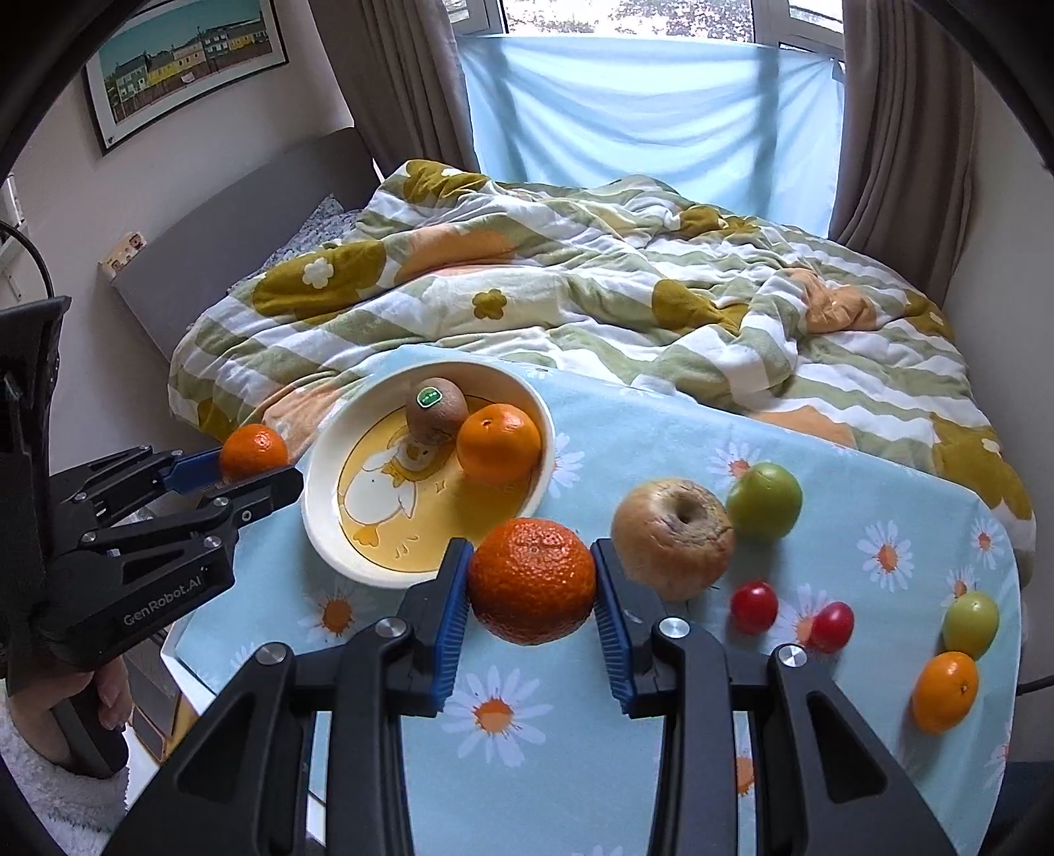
the kiwi width, estimated: 4.9 centimeters
the orange @ 532,575/the green apple @ 763,504 farther from lens: the green apple
